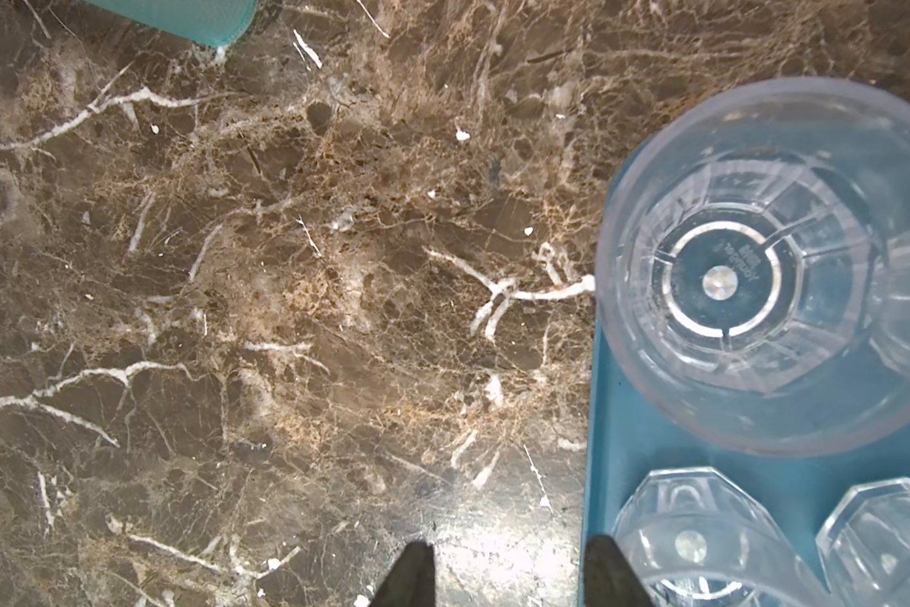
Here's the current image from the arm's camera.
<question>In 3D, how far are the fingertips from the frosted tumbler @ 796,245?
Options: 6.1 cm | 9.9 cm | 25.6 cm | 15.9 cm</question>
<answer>15.9 cm</answer>
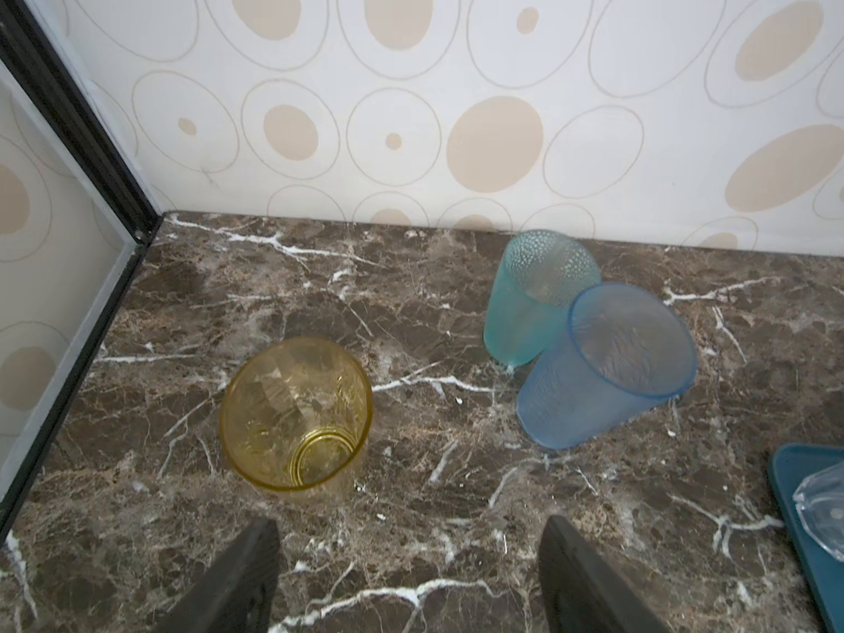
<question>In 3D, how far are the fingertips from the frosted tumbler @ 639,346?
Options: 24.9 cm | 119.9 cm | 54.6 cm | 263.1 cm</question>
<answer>24.9 cm</answer>
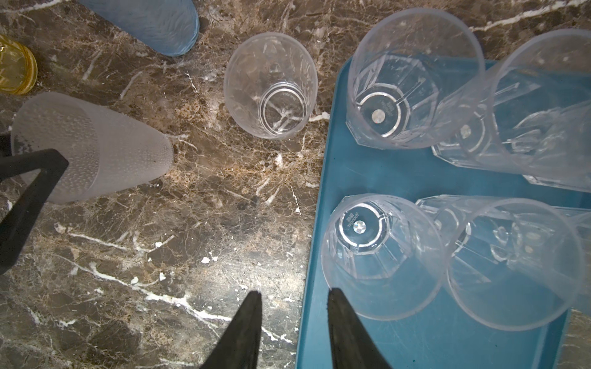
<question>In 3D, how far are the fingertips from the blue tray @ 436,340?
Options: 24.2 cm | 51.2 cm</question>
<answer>24.2 cm</answer>
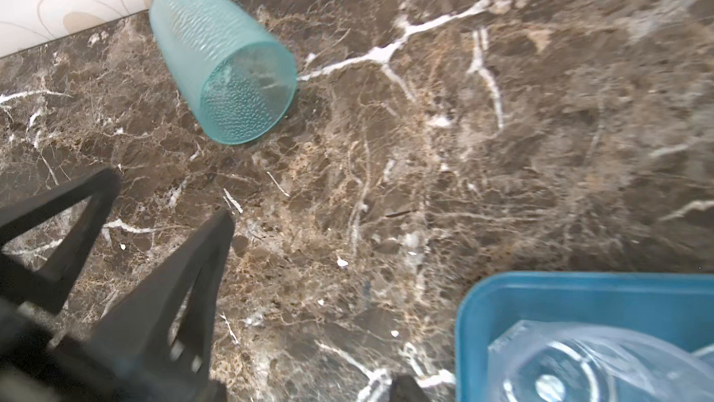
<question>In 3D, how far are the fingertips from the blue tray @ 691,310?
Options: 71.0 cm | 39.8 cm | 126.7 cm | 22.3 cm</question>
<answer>22.3 cm</answer>
